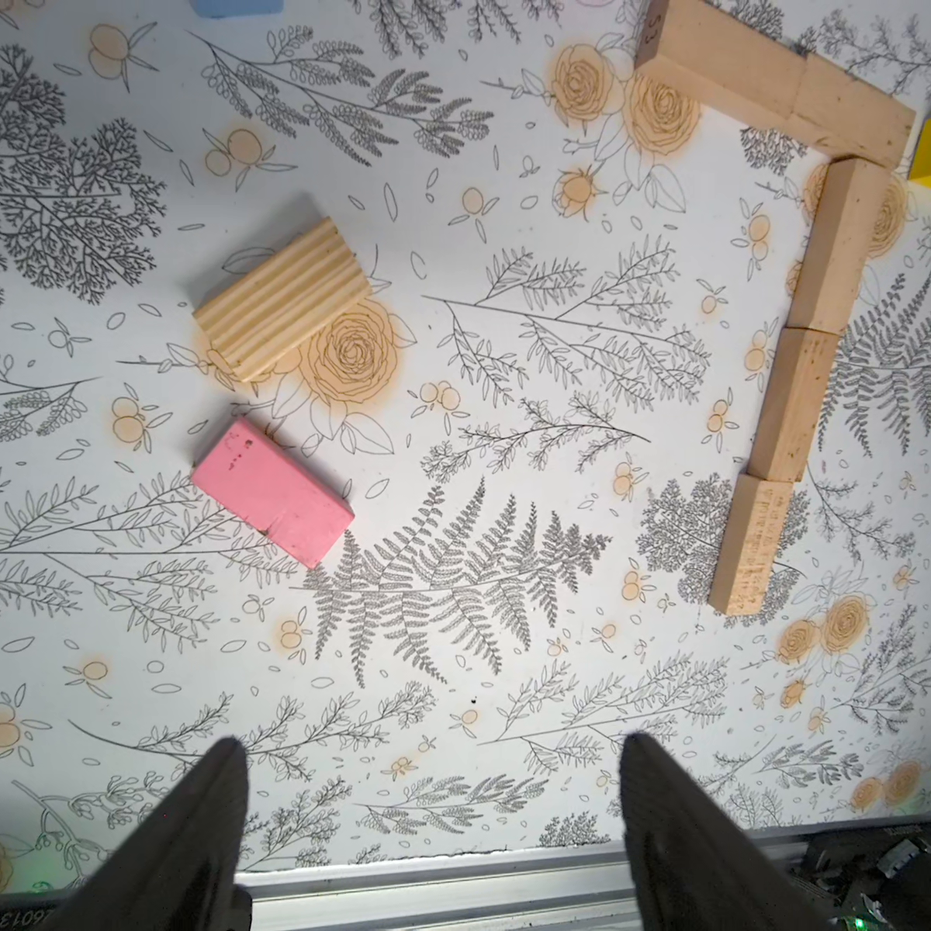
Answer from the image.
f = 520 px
[request] Relative to the claw's center line in the wrist camera, how far up or down is the ridged tan block located at x=292, y=295?
[reply] Up: 2.1 in
[request] How far the fingers are from the pink block located at x=245, y=473?
[reply] Approx. 5.4 in
[request] Tell me the sideways distance I'd have to cover to line up with the ridged tan block located at x=292, y=295.
[reply] Left: 2.0 in
[request] What advance is still needed to bring the fingertips level with the ridged tan block located at x=292, y=295?
[reply] Approx. 5.4 in
